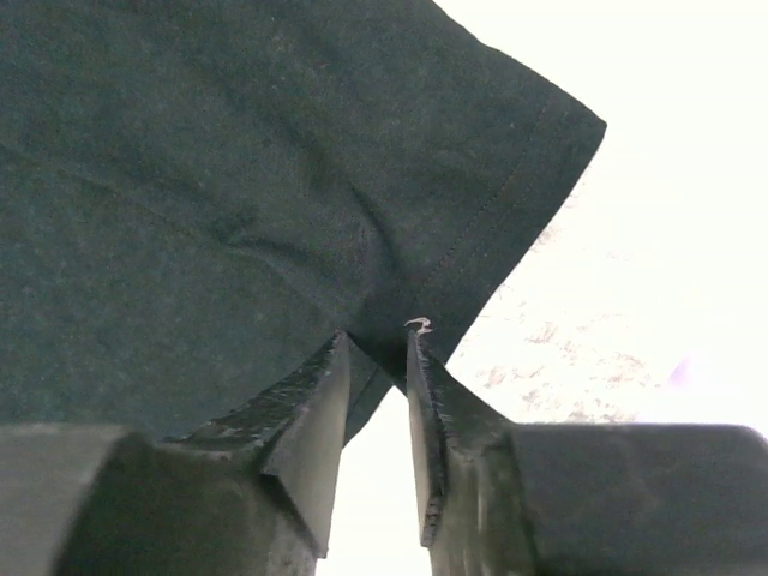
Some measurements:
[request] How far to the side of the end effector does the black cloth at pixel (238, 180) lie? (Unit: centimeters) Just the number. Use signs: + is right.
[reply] -4.4
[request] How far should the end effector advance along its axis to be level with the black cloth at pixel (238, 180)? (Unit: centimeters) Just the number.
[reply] 3.8
